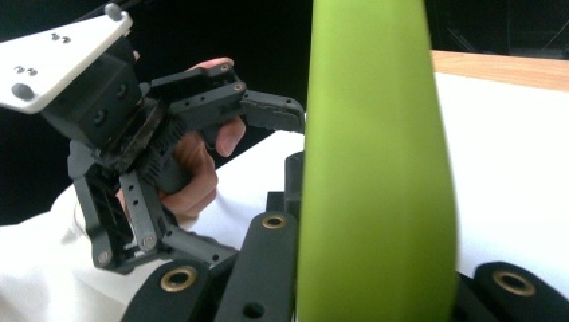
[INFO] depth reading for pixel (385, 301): 0.047m
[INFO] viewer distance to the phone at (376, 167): 0.049m
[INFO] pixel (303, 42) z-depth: 1.147m
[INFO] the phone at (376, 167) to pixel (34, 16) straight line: 1.060m
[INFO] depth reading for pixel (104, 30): 0.135m
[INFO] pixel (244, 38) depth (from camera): 1.033m
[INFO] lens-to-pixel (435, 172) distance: 0.048m
